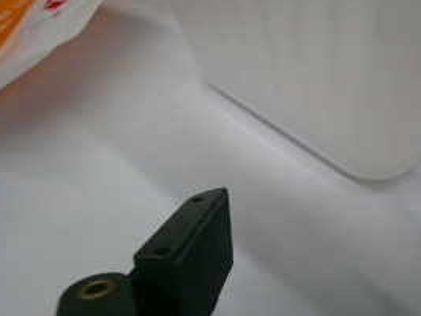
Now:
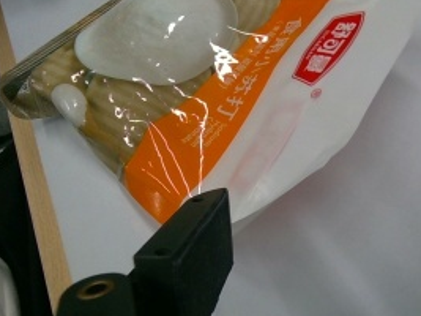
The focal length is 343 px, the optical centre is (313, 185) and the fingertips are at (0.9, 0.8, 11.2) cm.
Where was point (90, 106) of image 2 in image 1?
out of view
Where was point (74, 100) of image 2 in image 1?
out of view
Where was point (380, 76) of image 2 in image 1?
out of view
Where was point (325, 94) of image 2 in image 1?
[65, 12]
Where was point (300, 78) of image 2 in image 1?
[47, 8]
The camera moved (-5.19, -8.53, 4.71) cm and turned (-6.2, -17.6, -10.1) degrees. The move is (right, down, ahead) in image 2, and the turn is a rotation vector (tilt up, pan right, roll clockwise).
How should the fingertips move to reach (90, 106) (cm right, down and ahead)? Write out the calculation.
Same point in image 1: out of view, so can't triangulate
Depth by eye: about 16.8 cm
Right of the camera = (x - centre x) * depth / focal length = (90 - 313) * 16.8 / 343 = -10.9 cm
Down from the camera = (y - centre y) * depth / focal length = (106 - 185) * 16.8 / 343 = -3.9 cm
Offset = (right, down, depth) - fingertips = (-10.9, -3.9, 16.8) - (0.9, 0.8, 11.2) = (-11.8, -4.7, 5.6) cm
If I closed now, would that point be between the fingertips? no
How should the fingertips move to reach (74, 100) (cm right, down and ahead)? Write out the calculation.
Same point in image 1: out of view, so can't triangulate
Depth by eye: about 17.0 cm
Right of the camera: about -12.0 cm
Down from the camera: about -4.3 cm
Offset = (right, down, depth) - fingertips = (-12.0, -4.3, 17.0) - (0.9, 0.8, 11.2) = (-12.9, -5.1, 5.8) cm
If I closed now, would that point be between the fingertips? no
